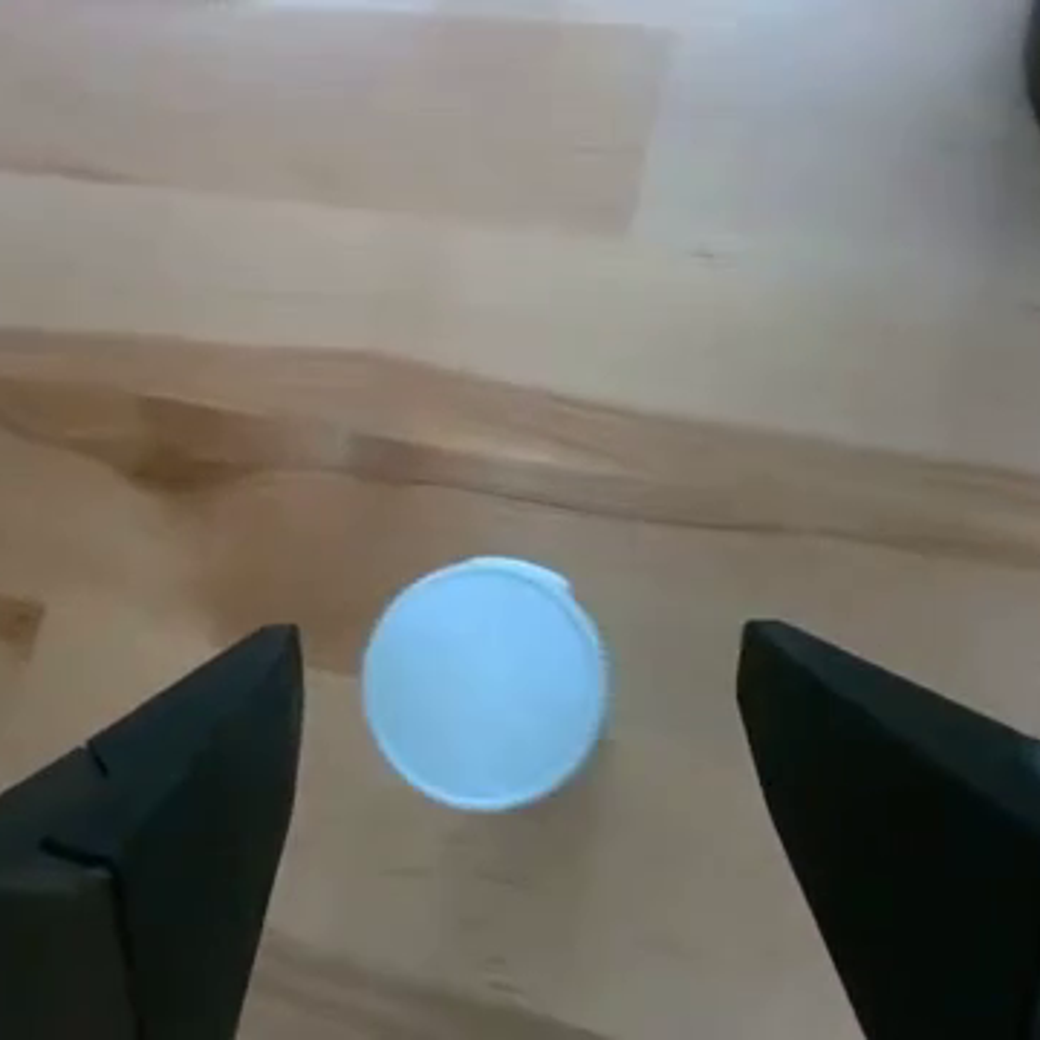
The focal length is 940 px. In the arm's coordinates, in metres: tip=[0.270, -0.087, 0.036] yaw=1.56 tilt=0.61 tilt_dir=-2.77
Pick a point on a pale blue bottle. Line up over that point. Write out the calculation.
Pale blue bottle: at (486, 686)
Spot straight below the gripper: (544, 672)
Offset right in the picture ~ -0.005 m
Offset up in the picture ~ -0.001 m
Picture right, in the arm's axes = (cos(yaw), sin(yaw)) = (cos(1.56), sin(1.56)) = (0.011, 1.000)
Picture up, in the arm's axes = (-sin(yaw), cos(yaw)) = (-1.000, 0.011)
Move = offset right * picture right + offset up * picture up = -0.005 * (0.011, 1.000) + (-0.001) * (-1.000, 0.011) = (0.001, -0.005) m
New position = tip + move = (0.270, -0.087) + (0.001, -0.005) = (0.271, -0.092) m
Distance to move = sqrt(0.001**2 + (-0.005)**2) = 0.005 m
Lined up already (within 0.02 m)? 0.005 < 0.02, so yes
